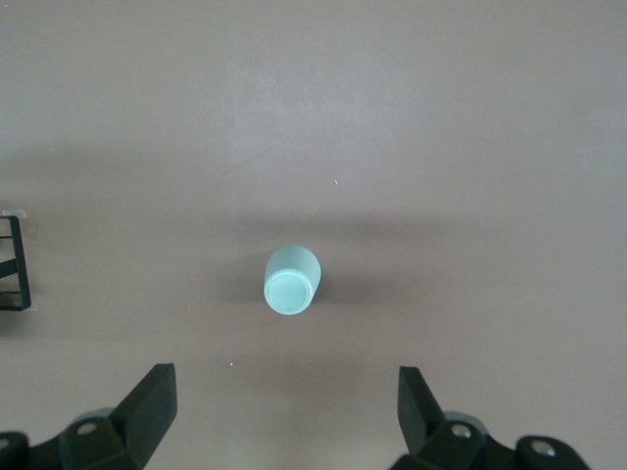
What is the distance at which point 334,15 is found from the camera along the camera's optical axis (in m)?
0.45

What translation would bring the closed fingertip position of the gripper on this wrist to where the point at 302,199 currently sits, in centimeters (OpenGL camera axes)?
(-0.7, 10.8, -33.3)

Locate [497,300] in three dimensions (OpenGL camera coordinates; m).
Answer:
(0.251, -0.088, -0.522)

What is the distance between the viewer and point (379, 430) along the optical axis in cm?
56.8

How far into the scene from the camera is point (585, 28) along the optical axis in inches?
17.73

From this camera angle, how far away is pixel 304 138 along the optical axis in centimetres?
48.1

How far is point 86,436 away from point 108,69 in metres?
0.49

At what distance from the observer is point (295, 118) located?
476 millimetres

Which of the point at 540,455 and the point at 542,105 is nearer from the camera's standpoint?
the point at 540,455

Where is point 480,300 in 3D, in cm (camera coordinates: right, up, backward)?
(22.8, -8.8, -52.3)

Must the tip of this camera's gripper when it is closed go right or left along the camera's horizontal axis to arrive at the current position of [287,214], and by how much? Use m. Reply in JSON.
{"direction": "left", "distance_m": 0.027}

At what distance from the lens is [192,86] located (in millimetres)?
469

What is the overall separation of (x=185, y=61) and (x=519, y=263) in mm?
507

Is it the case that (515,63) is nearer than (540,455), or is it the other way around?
(540,455)

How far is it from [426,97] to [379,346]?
0.34 metres

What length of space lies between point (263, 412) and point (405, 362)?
22.4 centimetres

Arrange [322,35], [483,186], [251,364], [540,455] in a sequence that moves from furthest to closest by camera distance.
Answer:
1. [251,364]
2. [483,186]
3. [322,35]
4. [540,455]

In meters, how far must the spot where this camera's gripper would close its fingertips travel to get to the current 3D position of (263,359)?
0.41

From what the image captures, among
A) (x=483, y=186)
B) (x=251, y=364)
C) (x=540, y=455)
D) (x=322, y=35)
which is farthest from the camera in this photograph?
(x=251, y=364)

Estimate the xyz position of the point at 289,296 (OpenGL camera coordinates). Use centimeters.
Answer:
(-3.0, -6.9, -43.7)

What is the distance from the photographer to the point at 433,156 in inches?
19.02

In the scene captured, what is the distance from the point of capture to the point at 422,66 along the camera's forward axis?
461mm

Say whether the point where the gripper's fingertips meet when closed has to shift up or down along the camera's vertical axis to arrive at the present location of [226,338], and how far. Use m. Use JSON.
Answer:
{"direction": "down", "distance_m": 0.085}

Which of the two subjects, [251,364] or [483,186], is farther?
[251,364]

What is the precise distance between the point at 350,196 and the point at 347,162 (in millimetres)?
44

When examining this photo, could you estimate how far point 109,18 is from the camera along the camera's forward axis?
454 millimetres

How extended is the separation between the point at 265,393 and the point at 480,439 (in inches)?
19.77
